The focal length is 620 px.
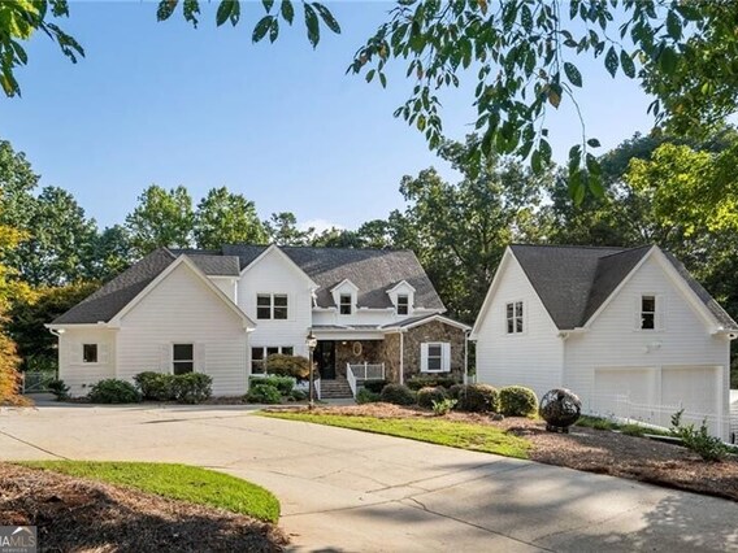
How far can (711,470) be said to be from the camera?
30.5 feet

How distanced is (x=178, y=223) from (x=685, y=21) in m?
44.5

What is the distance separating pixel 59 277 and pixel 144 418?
125 ft

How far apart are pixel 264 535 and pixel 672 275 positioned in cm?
2004

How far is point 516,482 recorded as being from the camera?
820 centimetres

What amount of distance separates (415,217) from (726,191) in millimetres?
33301

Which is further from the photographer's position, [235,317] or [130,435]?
[235,317]

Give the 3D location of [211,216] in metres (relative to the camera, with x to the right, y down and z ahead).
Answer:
(-11.69, -4.47, 45.74)

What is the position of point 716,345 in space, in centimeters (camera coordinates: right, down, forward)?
(1244, 249, 2204)

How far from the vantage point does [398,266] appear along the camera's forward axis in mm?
34962

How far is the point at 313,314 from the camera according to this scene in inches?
1228

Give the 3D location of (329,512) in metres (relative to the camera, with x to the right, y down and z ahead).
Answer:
(-0.42, 2.52, 6.59)

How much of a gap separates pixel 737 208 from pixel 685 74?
19.1 ft

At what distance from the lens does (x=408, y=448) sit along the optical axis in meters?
10.7

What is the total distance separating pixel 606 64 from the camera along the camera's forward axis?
3.90 meters

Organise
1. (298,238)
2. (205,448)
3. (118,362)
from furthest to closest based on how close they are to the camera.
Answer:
1. (298,238)
2. (118,362)
3. (205,448)

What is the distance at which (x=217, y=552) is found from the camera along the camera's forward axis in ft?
15.6

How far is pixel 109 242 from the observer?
51278mm

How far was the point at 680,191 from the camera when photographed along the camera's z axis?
38.0 ft

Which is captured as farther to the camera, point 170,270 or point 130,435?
point 170,270

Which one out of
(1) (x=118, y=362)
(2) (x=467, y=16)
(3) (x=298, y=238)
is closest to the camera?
(2) (x=467, y=16)

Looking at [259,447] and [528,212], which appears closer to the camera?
[259,447]

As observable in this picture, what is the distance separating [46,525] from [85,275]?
49.2 metres
